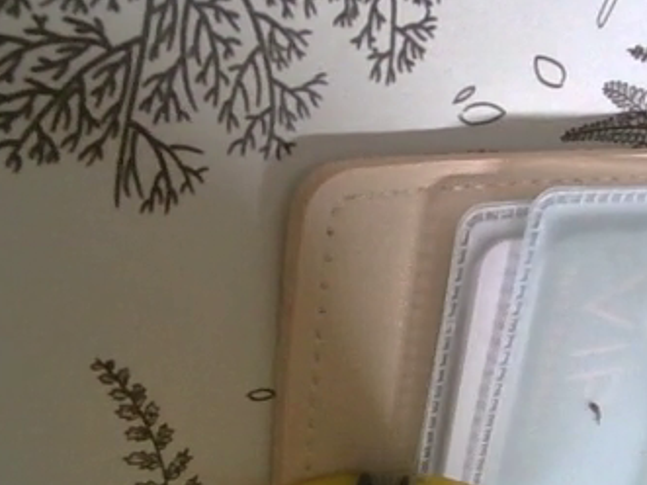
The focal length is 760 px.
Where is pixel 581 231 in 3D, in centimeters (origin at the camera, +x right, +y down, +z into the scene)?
(3.0, -0.1, 8.8)

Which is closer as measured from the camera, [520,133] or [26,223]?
[26,223]

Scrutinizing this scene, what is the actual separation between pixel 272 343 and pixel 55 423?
2.3cm

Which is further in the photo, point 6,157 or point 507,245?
point 507,245

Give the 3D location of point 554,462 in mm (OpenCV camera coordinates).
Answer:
(31, 29, 100)

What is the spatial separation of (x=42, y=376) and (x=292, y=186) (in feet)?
0.097

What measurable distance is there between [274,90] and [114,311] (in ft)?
0.084

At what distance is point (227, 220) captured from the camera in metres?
0.075

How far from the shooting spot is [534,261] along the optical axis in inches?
3.41

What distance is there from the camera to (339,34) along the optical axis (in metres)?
0.073

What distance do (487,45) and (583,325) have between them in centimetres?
3.7

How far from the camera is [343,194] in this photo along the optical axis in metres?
0.078

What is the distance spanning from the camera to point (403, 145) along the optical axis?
0.081m

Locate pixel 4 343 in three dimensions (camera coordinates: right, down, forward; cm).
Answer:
(-2.8, 0.9, 7.0)

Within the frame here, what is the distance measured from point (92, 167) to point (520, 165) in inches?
1.80

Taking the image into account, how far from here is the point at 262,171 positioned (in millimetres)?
75

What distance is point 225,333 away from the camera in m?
0.079

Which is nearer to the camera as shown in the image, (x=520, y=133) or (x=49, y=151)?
(x=49, y=151)

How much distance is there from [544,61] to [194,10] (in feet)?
0.135

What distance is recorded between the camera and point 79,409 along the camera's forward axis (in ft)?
0.246

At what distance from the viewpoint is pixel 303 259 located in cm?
8.0
